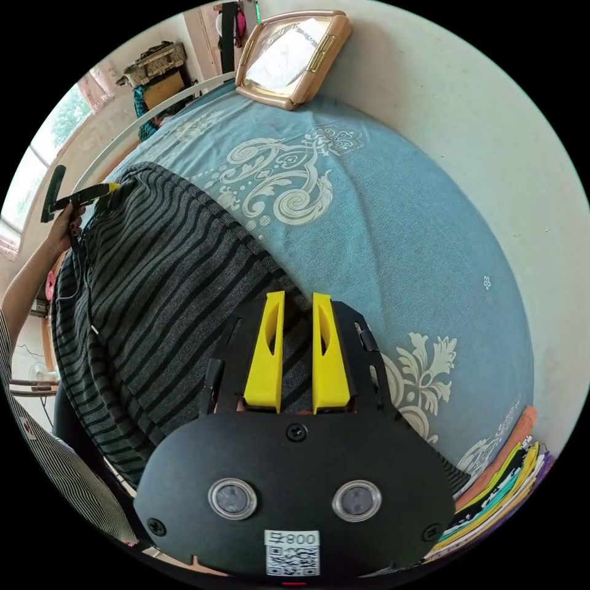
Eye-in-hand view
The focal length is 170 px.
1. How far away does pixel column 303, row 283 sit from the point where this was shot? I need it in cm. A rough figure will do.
18 cm
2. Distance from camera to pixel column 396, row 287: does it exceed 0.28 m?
No
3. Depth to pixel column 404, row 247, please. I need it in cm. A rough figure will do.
19 cm
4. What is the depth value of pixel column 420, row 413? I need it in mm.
155 mm
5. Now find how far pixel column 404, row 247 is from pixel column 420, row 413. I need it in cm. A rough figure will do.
21 cm
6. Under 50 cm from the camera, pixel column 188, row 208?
Yes
